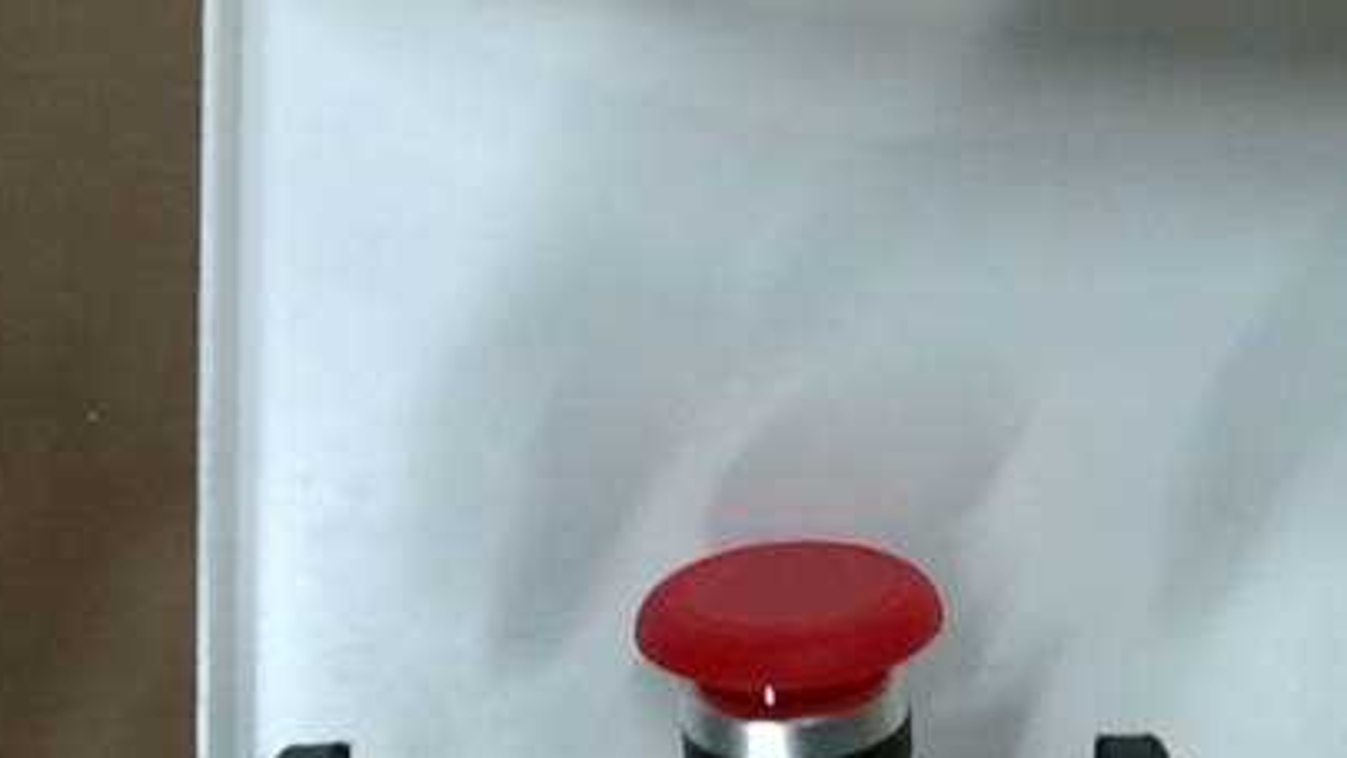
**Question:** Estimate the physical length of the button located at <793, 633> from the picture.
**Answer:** About 1.6in.

